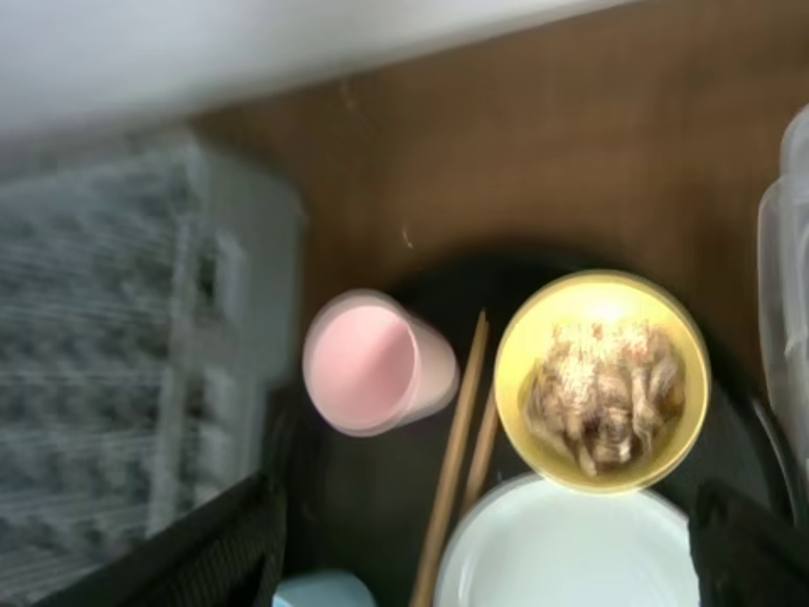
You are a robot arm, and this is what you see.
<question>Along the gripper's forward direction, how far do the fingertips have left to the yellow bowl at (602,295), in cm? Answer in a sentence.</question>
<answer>The approach-axis offset between the TCP and the yellow bowl at (602,295) is 24.2 cm.</answer>
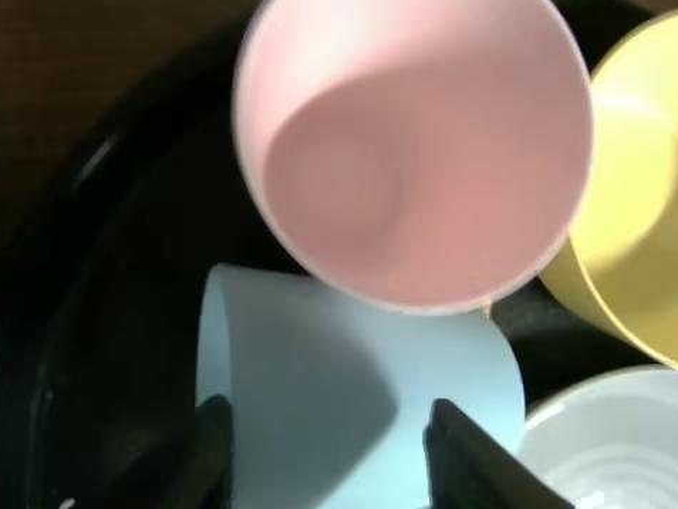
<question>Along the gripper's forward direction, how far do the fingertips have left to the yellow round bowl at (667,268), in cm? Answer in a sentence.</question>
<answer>The approach-axis offset between the TCP and the yellow round bowl at (667,268) is 9.9 cm.</answer>
